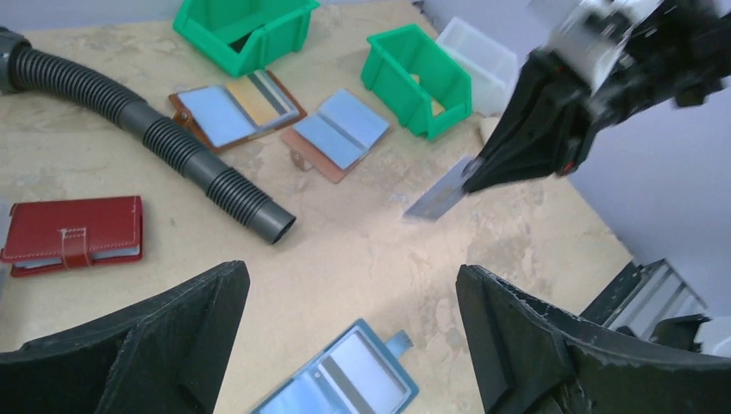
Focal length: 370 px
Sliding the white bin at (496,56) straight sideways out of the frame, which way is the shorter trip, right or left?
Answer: Right.
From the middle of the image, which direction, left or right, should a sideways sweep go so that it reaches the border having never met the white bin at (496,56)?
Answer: Left.
